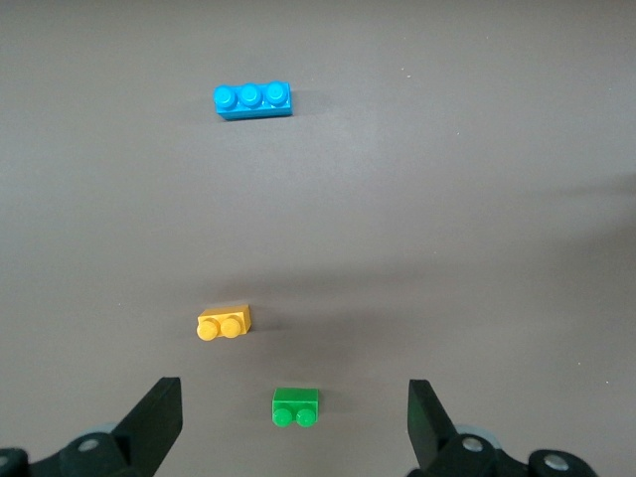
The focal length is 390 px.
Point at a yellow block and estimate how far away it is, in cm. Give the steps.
Location: (229, 322)
Opposite edges: (198, 326), (249, 320)
Span in pixels = √((249 − 198)² + (326 − 320)²) = 51 px
Real span ≈ 6.6 cm
Distance = focal length × real span ÷ span in pixels = 390 × 6.6 ÷ 51 = 50.5 cm
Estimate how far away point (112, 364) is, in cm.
56.1
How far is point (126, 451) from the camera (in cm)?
11.5
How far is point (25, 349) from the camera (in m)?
0.558
